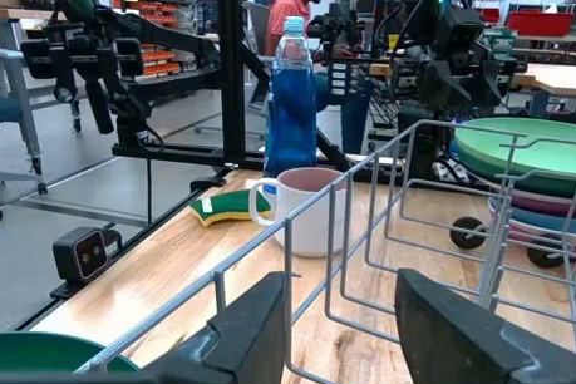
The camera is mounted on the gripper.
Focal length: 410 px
Operator: how far do I still have to push forward to be even with the dark green plate @ (4, 352)
A: 265 millimetres
B: 559 millimetres
C: 125 millimetres
D: 59 millimetres
Robot: C
Operator: Relative to the gripper, how far over to the left or right is the dark green plate @ (4, 352)?
A: 204 millimetres to the right
B: 204 millimetres to the left
Robot: B
Operator: In the camera's picture, would you move the gripper up or down to point at the dark green plate @ (4, 352)?
A: up
B: down
Robot: B
